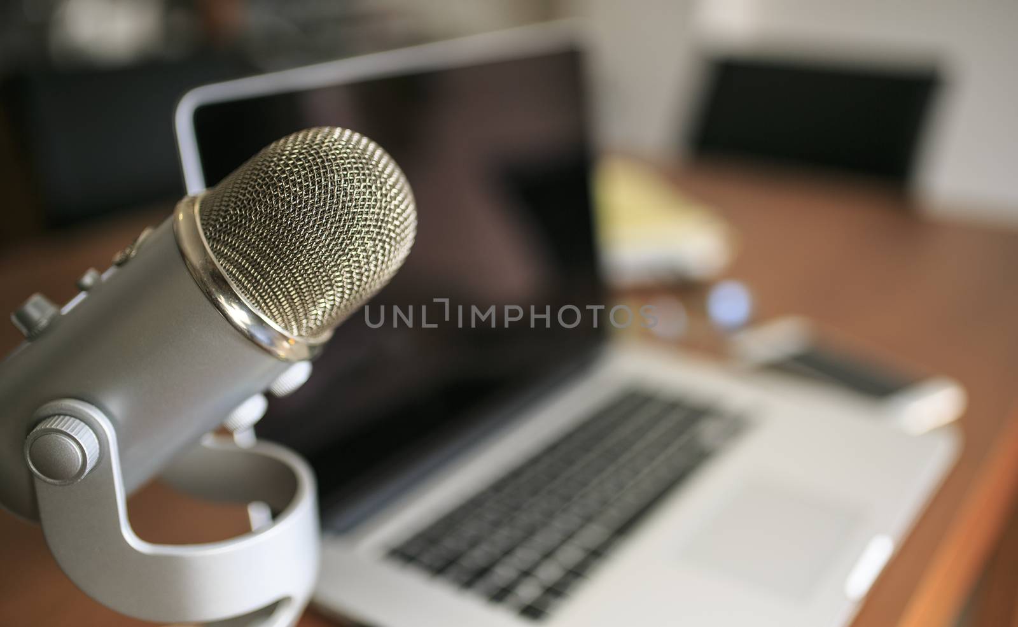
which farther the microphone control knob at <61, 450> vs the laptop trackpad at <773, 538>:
laptop trackpad
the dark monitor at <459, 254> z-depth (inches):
25.8
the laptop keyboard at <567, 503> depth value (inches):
23.7
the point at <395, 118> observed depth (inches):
23.9
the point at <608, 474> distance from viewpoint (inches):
24.8
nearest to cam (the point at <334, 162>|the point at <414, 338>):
point at <334, 162>
